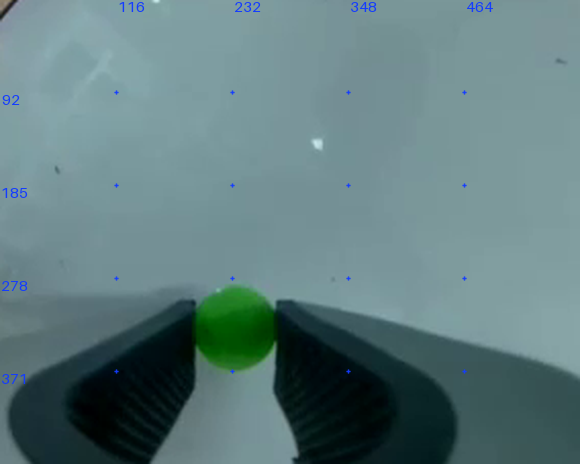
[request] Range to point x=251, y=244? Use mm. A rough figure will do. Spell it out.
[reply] One hundred forty-one millimetres
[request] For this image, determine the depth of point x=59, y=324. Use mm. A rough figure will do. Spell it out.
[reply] One hundred fifty-one millimetres
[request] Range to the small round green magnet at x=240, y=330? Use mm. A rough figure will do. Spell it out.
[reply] One hundred eleven millimetres
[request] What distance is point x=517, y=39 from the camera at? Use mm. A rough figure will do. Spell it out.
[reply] One hundred thirty-three millimetres
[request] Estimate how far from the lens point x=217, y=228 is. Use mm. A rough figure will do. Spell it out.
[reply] One hundred forty-five millimetres
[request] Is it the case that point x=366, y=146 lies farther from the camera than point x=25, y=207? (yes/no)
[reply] No
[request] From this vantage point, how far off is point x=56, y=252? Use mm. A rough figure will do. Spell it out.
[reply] One hundred sixty millimetres
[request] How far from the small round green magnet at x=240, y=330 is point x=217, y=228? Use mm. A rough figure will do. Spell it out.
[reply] Fifty-three millimetres
